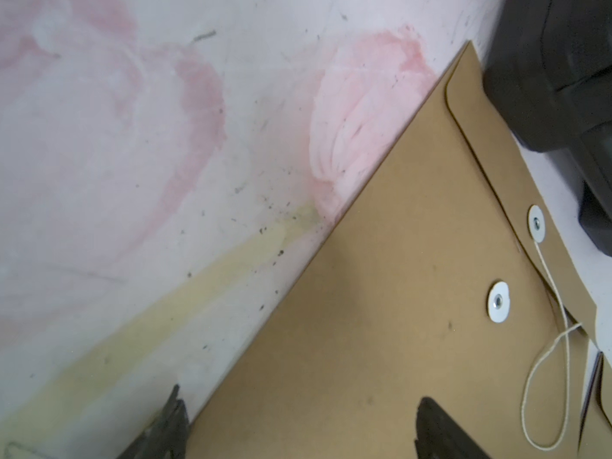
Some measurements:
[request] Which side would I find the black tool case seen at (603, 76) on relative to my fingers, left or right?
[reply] right
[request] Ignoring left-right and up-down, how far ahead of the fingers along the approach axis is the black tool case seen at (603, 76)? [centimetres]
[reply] 9.8 centimetres
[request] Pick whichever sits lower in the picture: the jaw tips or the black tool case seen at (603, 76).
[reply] the jaw tips
